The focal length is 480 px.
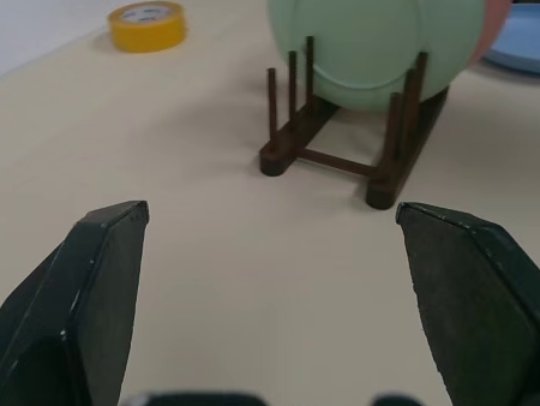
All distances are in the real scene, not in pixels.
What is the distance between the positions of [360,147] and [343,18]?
113 mm

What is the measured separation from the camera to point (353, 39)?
38.2 cm

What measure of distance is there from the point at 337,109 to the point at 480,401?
421mm

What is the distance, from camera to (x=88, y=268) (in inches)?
2.66

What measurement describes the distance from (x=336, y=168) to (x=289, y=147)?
4.3 centimetres

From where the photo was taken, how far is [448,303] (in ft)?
0.280

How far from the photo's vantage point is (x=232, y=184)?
392 mm

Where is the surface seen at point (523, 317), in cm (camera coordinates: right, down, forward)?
(3.4, 1.5, 6.7)

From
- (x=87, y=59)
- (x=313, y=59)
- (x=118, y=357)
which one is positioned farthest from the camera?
(x=87, y=59)

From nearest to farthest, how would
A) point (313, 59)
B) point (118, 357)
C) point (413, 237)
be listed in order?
point (118, 357) < point (413, 237) < point (313, 59)

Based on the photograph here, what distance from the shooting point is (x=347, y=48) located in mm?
390

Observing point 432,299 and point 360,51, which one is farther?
point 360,51

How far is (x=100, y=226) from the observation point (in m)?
0.077

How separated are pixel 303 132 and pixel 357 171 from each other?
63mm

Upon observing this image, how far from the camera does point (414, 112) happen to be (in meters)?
0.387

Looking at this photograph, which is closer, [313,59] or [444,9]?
[444,9]

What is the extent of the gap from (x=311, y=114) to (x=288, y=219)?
126 millimetres

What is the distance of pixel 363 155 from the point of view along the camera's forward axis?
0.418 m

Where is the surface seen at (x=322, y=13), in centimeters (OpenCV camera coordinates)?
(4.2, -15.4, 38.0)

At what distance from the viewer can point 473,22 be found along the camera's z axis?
13.62 inches

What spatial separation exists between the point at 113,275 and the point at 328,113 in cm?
40.4

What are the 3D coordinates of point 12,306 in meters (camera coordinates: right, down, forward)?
(-0.035, 0.014, 0.063)
